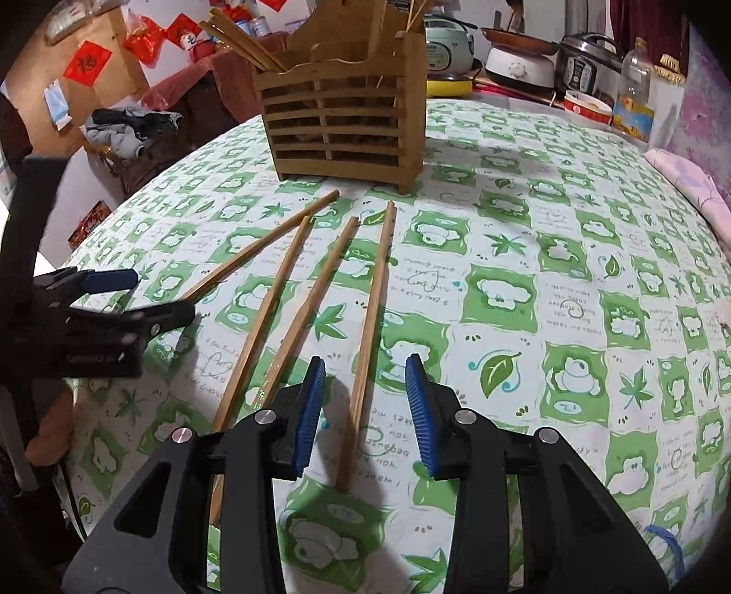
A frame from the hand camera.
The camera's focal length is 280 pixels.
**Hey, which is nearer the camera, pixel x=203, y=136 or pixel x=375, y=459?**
pixel x=375, y=459

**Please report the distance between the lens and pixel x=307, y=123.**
8.5 in

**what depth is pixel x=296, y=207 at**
9.0 in

